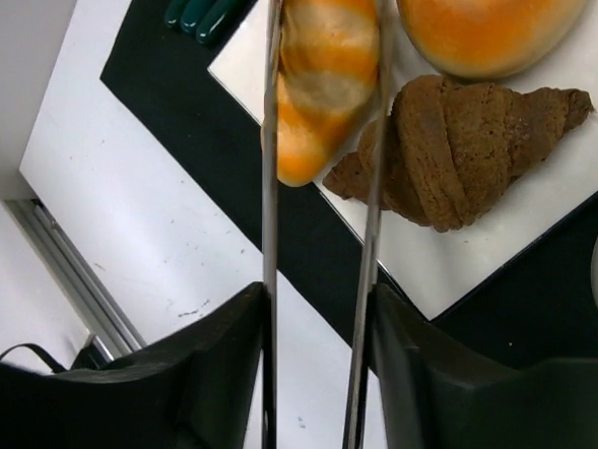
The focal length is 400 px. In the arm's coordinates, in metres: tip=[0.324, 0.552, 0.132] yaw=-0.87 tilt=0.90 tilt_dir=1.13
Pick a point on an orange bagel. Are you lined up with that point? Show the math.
Orange bagel: pixel (474, 40)
Where the gripper would land if it went straight down: (392, 265)
Gap right in the picture ≈ 0.045 m
Gap up in the picture ≈ 0.102 m
Picture right, in the arm's axes = (cos(yaw), sin(yaw)) = (cos(-0.87), sin(-0.87)) = (0.645, -0.764)
Picture up, in the arm's axes = (-sin(yaw), cos(yaw)) = (0.764, 0.645)
Move = gap right × picture right + gap up × picture up = 0.045 × (0.645, -0.764) + 0.102 × (0.764, 0.645) = (0.107, 0.031) m
Target = tip + move = (0.324, 0.552) + (0.107, 0.031) = (0.431, 0.583) m
Length of the move = √(0.107² + 0.031²) = 0.111 m
Lined up (within 0.02 m)? 0.111 ≥ 0.02, so no
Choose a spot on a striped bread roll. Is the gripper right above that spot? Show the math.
Striped bread roll: pixel (330, 36)
Where the gripper would land if it went straight down: (392, 265)
Gap right in the picture ≈ -0.021 m
Gap up in the picture ≈ 0.113 m
Picture right, in the arm's axes = (cos(yaw), sin(yaw)) = (cos(-0.87), sin(-0.87)) = (0.645, -0.764)
Picture up, in the arm's axes = (-sin(yaw), cos(yaw)) = (0.764, 0.645)
Move = gap right × picture right + gap up × picture up = -0.021 × (0.645, -0.764) + 0.113 × (0.764, 0.645) = (0.073, 0.089) m
Target = tip + move = (0.324, 0.552) + (0.073, 0.089) = (0.397, 0.641) m
Length of the move = √(0.073² + 0.089²) = 0.115 m
Lined up (within 0.02 m)? 0.115 ≥ 0.02, so no
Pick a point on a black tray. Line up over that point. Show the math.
Black tray: pixel (533, 314)
Where the gripper would land if it went straight down: (392, 265)
Gap right in the picture ≈ 0.071 m
Gap up in the picture ≈ -0.022 m
Picture right, in the arm's axes = (cos(yaw), sin(yaw)) = (cos(-0.87), sin(-0.87)) = (0.645, -0.764)
Picture up, in the arm's axes = (-sin(yaw), cos(yaw)) = (0.764, 0.645)
Move = gap right × picture right + gap up × picture up = 0.071 × (0.645, -0.764) + (-0.022) × (0.764, 0.645) = (0.029, -0.068) m
Target = tip + move = (0.324, 0.552) + (0.029, -0.068) = (0.353, 0.484) m
Length of the move = √(0.029² + (-0.068)²) = 0.074 m
Lined up before the move (within 0.02 m)? 0.074 ≥ 0.02, so no
